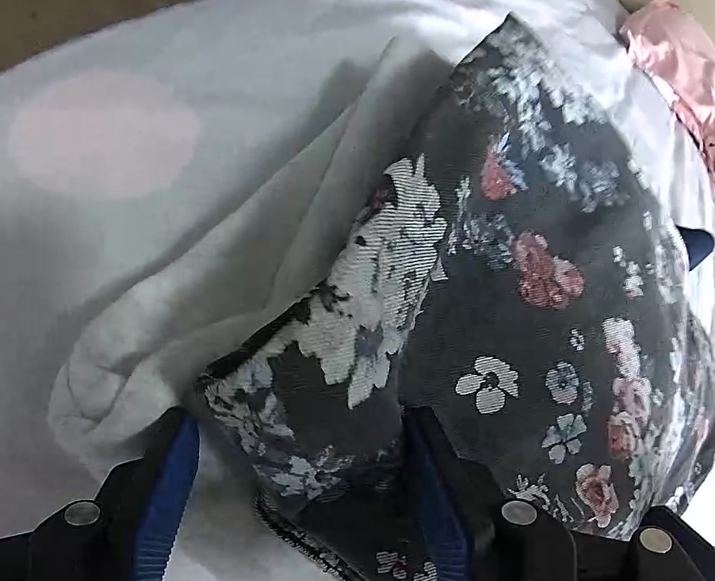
In the comparison between point <377, 477> and point <526, 67>, the closer to the camera is point <377, 477>.
Point <249, 6> sits 23.5 cm from the camera.
The camera depth at point <640, 442> is 14.5 cm.
In this image, point <196, 21> is behind point <55, 529> by roughly 15.1 cm.
